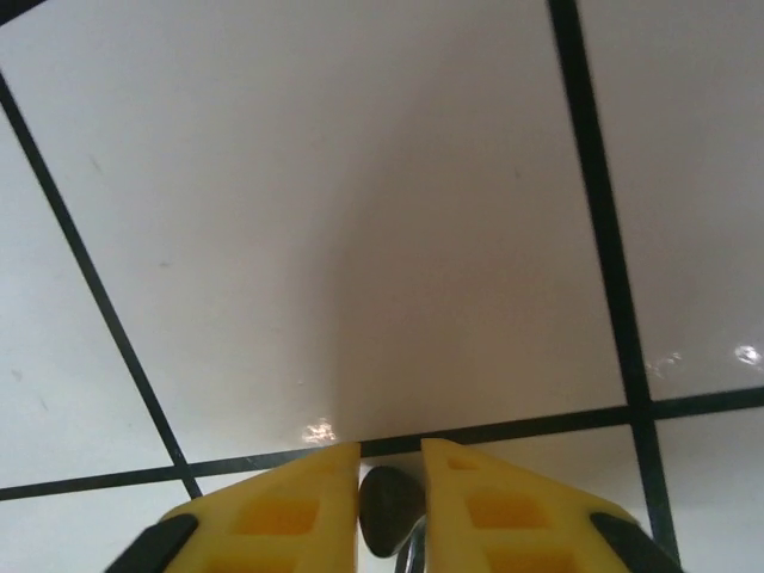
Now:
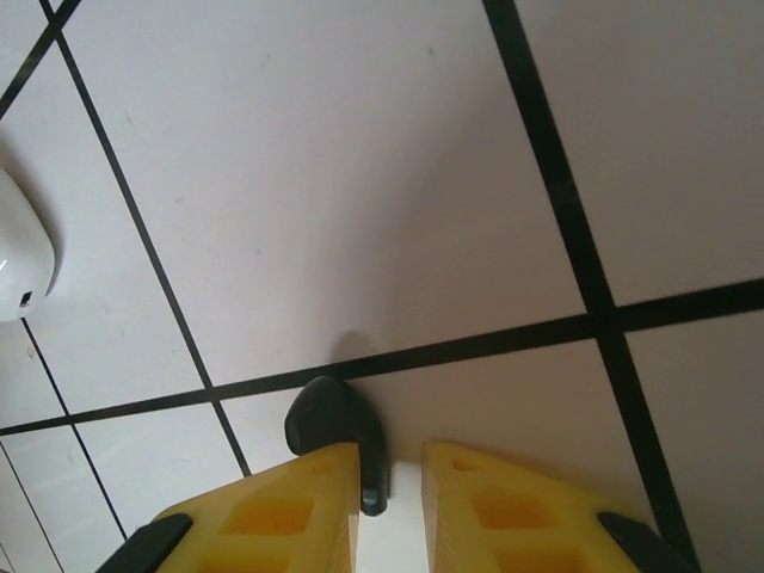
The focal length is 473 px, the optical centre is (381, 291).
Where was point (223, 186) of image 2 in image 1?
[233, 260]
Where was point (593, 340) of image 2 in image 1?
[628, 426]
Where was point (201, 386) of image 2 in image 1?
[168, 463]
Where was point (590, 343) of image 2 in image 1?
[624, 428]
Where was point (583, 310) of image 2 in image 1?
[623, 403]
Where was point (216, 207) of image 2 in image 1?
[219, 279]
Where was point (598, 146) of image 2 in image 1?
[657, 276]
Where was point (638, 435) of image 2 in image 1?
[653, 498]
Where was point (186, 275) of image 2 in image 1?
[162, 346]
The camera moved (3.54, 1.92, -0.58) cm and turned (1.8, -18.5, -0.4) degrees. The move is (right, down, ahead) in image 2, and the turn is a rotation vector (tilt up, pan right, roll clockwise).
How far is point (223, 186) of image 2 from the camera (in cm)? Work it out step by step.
Same point in image 1: (233, 260)
Lens distortion: small
With the camera's turn undone = (233, 260) rotated by (-1.8, 18.5, 0.4) degrees = (391, 276)
Shift in x = 391 - 223 = 168 px
Pixels from centre = 391 - 381 = 10 px
Depth = (focal length · move right - pixels from centre · move ahead) / shift = (473 · 3.54 - 10 · (-0.58)) / 168 = (1674.42 - (-5.8)) / 168 = 1680.22 / 168 = 10.0 cm
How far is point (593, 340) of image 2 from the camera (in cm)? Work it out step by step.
Same point in image 1: (628, 426)
Lens distortion: small
With the camera's turn undone = (628, 426) rotated by (-1.8, 18.5, 0.4) degrees = (876, 486)
Shift in x = 876 - 593 = 283 px
Pixels from centre = 876 - 381 = 495 px
Depth = (focal length · move right - pixels from centre · move ahead) / shift = (473 · 3.54 - 495 · (-0.58)) / 283 = (1674.42 - (-287.1)) / 283 = 1961.52 / 283 = 6.9 cm
